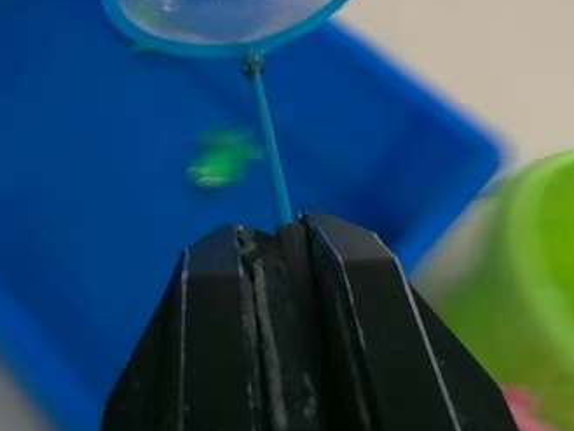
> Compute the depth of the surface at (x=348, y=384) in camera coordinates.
Around 6.3 centimetres.
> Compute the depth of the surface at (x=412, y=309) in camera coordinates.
Around 6.8 centimetres.
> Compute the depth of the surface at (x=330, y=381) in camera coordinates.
Around 6.6 centimetres.
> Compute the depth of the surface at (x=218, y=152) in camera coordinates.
Around 29.9 centimetres.
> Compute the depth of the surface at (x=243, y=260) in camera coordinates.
Around 7.5 centimetres.
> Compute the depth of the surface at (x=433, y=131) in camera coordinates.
Around 27.5 centimetres.
